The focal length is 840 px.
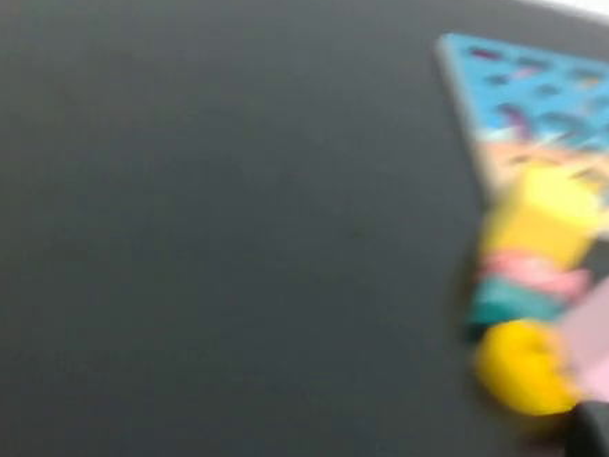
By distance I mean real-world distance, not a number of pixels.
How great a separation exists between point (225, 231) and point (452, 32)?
307mm

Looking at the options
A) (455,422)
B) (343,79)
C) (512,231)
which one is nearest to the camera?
(455,422)

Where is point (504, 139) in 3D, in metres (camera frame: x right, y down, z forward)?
(0.112, -0.050, 0.474)

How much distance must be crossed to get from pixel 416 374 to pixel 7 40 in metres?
0.251

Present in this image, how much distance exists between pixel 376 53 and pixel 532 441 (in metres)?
0.289

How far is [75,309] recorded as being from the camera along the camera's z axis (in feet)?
0.930

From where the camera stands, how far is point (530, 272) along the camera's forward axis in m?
0.358

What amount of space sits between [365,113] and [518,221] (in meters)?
0.123

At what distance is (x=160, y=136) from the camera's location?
0.380 meters

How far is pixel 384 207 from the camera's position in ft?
1.281

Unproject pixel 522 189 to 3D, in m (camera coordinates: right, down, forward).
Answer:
(0.096, -0.017, 0.373)

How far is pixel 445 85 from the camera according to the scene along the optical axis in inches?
20.29

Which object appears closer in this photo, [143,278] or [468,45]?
[143,278]

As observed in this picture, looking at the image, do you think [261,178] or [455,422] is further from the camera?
[261,178]

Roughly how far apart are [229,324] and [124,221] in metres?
0.063

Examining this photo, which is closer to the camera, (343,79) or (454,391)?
(454,391)

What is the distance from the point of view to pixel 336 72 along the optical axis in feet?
1.588

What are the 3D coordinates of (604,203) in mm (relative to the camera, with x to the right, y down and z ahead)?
(159, -13, 450)

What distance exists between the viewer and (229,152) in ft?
1.272

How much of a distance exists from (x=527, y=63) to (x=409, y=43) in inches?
3.35

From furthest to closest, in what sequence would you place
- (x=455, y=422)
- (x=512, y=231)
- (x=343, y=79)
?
1. (x=343, y=79)
2. (x=512, y=231)
3. (x=455, y=422)

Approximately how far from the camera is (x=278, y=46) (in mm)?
488

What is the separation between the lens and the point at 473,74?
0.531m
